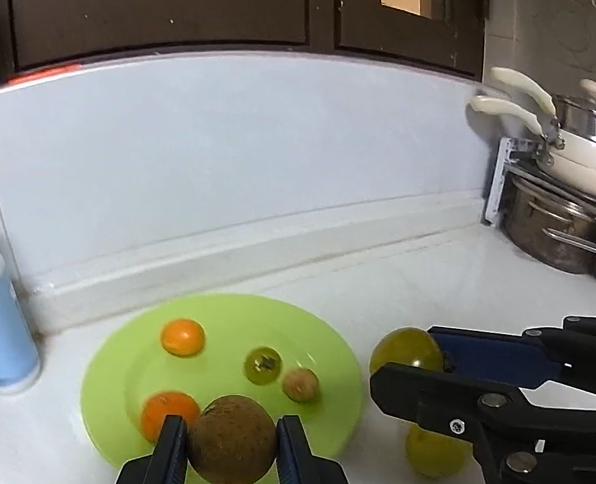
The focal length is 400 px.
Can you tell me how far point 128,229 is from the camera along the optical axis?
369mm

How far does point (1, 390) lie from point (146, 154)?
0.25 m

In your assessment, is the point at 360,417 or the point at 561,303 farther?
the point at 561,303

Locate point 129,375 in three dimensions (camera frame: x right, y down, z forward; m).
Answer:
(-0.135, 0.106, 0.286)

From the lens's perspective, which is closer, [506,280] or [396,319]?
[396,319]

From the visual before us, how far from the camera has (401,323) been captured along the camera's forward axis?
0.40 m

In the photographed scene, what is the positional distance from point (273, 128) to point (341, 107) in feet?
0.30

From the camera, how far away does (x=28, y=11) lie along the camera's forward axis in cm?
28.2

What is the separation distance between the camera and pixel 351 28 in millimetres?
489

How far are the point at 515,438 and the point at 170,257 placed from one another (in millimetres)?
374

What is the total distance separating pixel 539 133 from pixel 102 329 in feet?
2.23

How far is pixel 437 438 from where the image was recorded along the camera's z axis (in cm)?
22.2

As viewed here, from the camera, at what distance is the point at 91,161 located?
0.32 m

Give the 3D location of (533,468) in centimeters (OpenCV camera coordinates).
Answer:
(5.2, 4.2, 6.3)

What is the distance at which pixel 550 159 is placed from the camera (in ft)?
1.82

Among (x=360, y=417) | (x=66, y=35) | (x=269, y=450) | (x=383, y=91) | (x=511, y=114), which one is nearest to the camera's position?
(x=269, y=450)

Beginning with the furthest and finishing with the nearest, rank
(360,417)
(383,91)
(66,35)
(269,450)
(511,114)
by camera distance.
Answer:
(511,114), (383,91), (66,35), (360,417), (269,450)

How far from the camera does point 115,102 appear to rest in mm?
316

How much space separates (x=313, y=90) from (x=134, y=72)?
0.627ft

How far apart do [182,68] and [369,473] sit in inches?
14.51

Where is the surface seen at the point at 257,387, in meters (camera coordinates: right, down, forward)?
(-0.031, 0.114, 0.298)

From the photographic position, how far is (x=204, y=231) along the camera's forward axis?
41.9 cm

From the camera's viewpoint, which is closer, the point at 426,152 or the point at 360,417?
the point at 360,417
